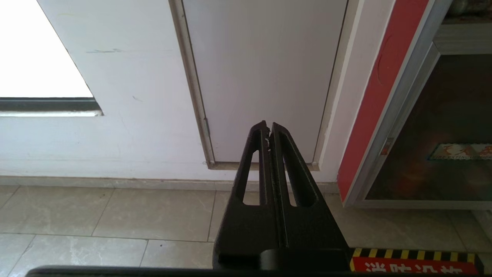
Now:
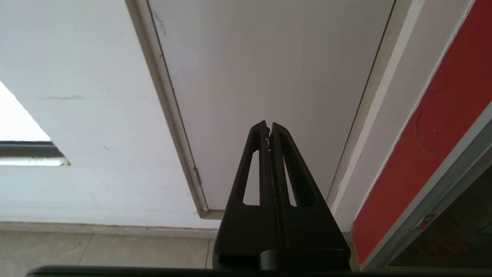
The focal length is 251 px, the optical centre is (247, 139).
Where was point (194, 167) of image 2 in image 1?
[205, 118]
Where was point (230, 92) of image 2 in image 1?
[235, 46]
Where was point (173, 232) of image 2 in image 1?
[184, 184]
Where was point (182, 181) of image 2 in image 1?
[195, 130]
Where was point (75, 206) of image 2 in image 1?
[102, 158]
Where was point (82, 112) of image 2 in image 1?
[119, 64]
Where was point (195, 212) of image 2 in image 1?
[204, 162]
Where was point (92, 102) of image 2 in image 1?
[128, 54]
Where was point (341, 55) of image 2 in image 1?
[319, 13]
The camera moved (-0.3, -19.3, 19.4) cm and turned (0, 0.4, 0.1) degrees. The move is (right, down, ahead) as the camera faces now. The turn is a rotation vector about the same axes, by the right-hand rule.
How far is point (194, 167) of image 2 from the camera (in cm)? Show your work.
Match in image 1: (205, 118)
Lens distortion: small
Without the rotation = (205, 118) rotated by (0, -0.4, -0.1) degrees = (203, 118)
Parallax in y = 118 - 167 = -49 px
Pixels from centre = 118 - 139 = -21 px
Depth = (focal length · move down - pixels from centre · move ahead) / parallax = (251 · (-19.3) - (-21) · 19.4) / (-49) = (-4844.3 - (-407.4)) / (-49) = -4436.9 / (-49) = 90.5 cm
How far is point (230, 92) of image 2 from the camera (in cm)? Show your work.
Match in image 1: (235, 46)
Lens distortion: small
Without the rotation = (235, 46) rotated by (0, -0.4, -0.1) degrees = (233, 46)
Parallax in y = 46 - 92 = -46 px
Pixels from centre = 46 - 139 = -93 px
Depth = (focal length · move down - pixels from centre · move ahead) / parallax = (251 · (-19.3) - (-93) · 19.4) / (-46) = (-4844.3 - (-1804.2)) / (-46) = -3040.1 / (-46) = 66.1 cm
